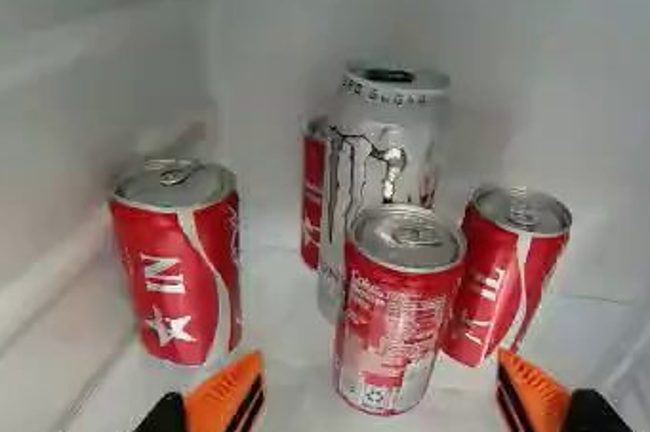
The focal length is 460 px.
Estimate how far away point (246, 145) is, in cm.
34.1
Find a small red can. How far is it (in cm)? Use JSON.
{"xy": [403, 254], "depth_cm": 20.2}
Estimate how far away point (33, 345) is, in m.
0.193
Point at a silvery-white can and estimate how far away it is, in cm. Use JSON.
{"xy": [385, 115], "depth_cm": 21.7}
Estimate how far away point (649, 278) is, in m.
0.368
